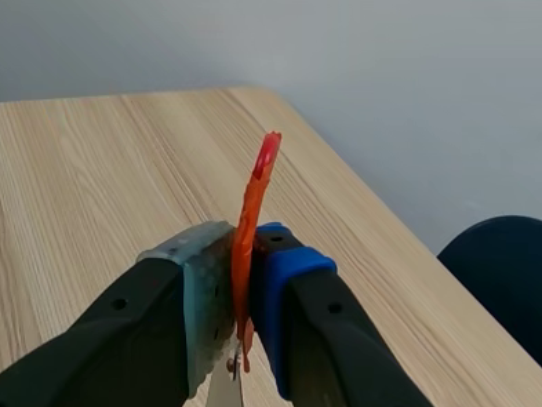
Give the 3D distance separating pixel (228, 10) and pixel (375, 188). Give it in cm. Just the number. 35.0
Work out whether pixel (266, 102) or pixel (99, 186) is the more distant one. pixel (266, 102)
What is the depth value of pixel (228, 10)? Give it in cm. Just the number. 72.3
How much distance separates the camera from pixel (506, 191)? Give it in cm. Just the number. 83.7
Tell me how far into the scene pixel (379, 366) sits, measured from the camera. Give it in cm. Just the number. 7.2
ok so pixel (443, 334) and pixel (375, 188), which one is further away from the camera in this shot pixel (375, 188)
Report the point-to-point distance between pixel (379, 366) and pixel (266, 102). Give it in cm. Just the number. 70.0
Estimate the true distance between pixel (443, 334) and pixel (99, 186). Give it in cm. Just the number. 36.5
